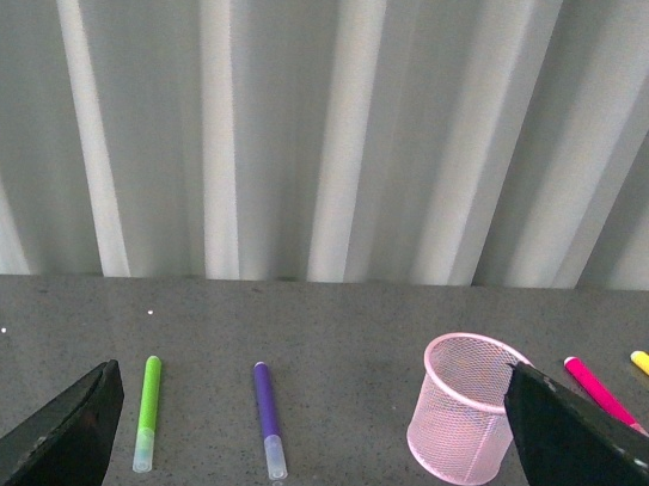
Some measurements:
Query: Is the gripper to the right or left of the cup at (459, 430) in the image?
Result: left
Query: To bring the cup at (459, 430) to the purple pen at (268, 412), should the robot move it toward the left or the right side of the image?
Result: left
